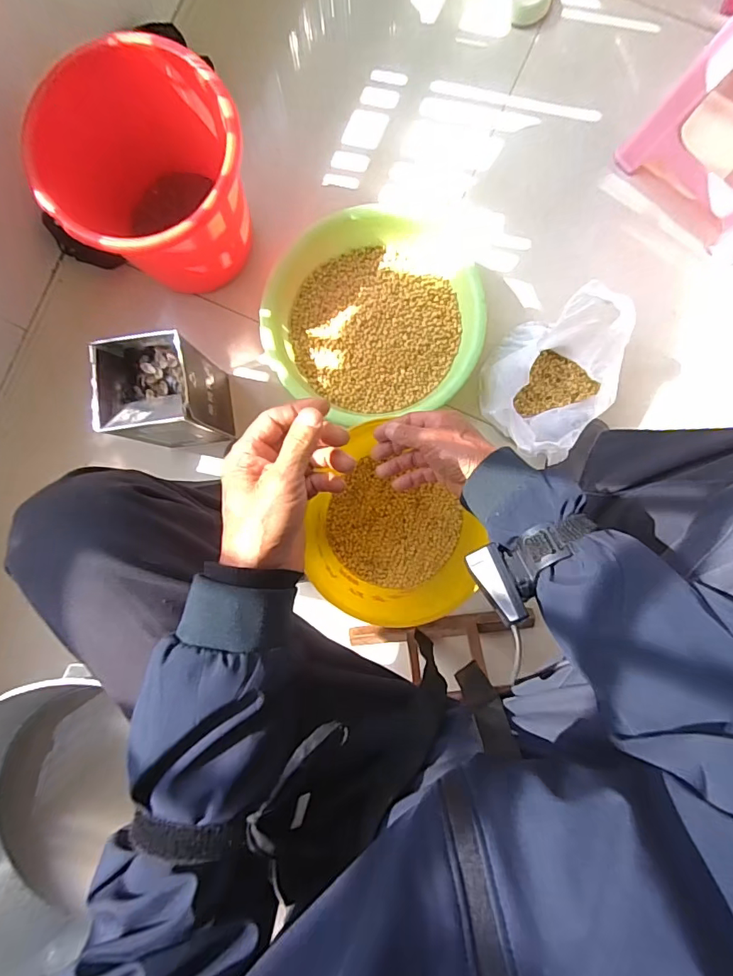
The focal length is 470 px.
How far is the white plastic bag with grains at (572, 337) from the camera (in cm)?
72.4
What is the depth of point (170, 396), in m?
0.662
